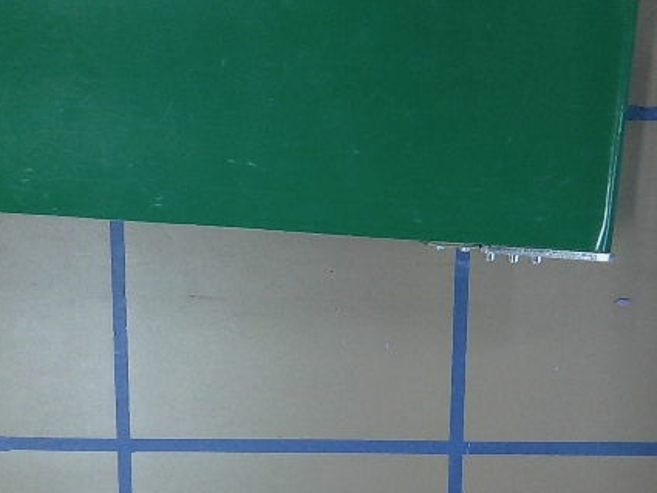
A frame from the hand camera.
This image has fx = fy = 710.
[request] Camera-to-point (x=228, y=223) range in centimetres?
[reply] 43.9
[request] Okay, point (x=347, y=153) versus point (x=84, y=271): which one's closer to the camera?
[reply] point (x=347, y=153)
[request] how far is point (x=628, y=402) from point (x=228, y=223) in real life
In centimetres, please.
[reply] 31.6
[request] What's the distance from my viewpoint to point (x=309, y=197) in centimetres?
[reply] 43.7
